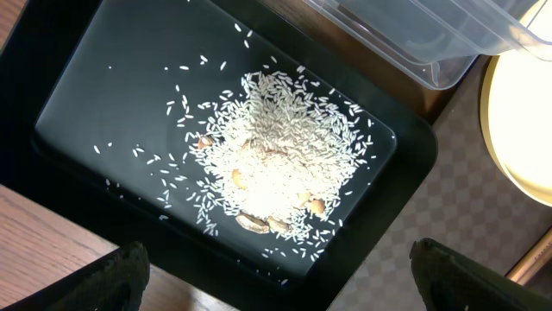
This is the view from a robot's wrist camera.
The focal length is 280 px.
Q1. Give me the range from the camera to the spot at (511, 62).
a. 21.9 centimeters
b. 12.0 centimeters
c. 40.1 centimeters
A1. a

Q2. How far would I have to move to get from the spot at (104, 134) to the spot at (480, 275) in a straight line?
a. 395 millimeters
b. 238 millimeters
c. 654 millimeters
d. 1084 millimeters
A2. b

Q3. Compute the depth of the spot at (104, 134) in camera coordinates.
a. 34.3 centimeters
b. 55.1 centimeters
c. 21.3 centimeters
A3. c

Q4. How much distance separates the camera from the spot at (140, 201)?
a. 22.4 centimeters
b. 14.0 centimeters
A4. a

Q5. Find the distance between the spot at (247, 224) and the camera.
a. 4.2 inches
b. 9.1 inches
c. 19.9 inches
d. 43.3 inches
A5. b

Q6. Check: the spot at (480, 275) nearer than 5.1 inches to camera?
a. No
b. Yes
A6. b

